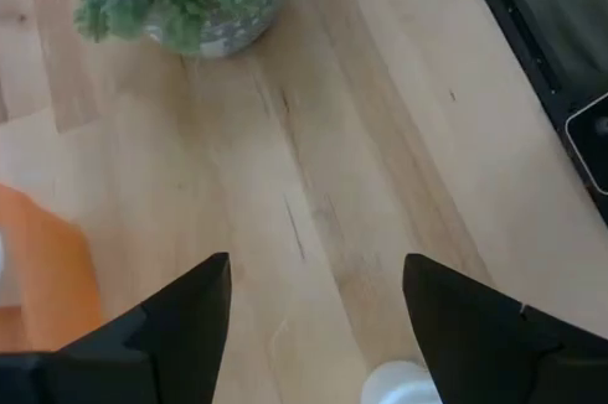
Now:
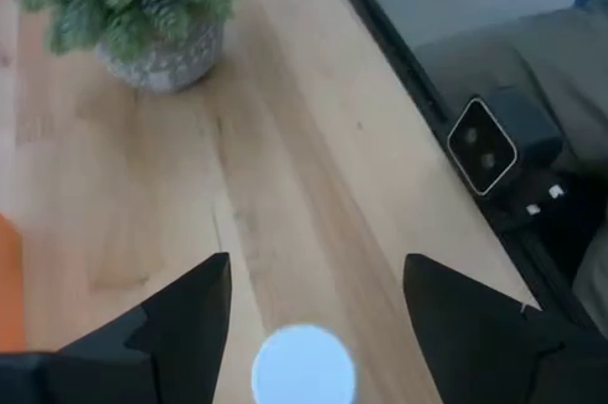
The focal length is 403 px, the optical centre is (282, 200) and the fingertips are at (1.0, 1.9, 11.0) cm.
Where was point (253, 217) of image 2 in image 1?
[334, 215]
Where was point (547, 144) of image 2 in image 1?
out of view
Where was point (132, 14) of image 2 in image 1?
out of view
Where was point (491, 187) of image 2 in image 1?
out of view
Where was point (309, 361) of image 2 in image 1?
out of view
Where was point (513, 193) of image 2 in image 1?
out of view
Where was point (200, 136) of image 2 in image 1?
[265, 113]
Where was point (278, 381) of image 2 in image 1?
out of view
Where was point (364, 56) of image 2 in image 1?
out of view
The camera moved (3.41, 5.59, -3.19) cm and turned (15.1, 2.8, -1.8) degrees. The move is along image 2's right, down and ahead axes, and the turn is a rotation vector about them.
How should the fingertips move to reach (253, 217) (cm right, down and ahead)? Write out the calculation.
Match in image 1: (334, 215)
Lens distortion: small
Corrected for the turn = (334, 215) rotated by (-15.1, -2.8, 1.8) degrees = (314, 326)
Disparity in y = 326 - 217 = 109 px
Pixels from centre = 326 - 200 = 126 px
Depth = (focal length × move down - pixels from centre × move ahead) / disparity = (403 × 5.59 - 126 × (-3.19)) / 109 = (2252.77 - (-401.94)) / 109 = 2654.71 / 109 = 24.4 cm
Right of the camera = (x - centre x) × depth / focal length = (253 - 282) × 24.4 / 403 = -1.8 cm
Down from the camera = (y - centre y) × depth / focal length = (217 - 200) × 24.4 / 403 = 1.0 cm
From the fingertips = (right, down, depth) - fingertips = (-1.8, 1.0, 24.4) - (1.0, 1.9, 11.0) = (-2.8, -0.9, 13.4) cm
Would the fingertips close on that exact spot? no
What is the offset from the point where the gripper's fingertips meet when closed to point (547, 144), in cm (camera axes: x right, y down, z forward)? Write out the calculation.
Match in image 1: out of view, so can't triangulate
Depth by eye ≈ 19.7 cm
Right of the camera ≈ 13.1 cm
Down from the camera ≈ -2.8 cm
From the fingertips = (right, down, depth) - fingertips = (13.1, -2.8, 19.7) - (1.0, 1.9, 11.0) = (12.1, -4.7, 8.7) cm
Would the fingertips close on that exact spot? no
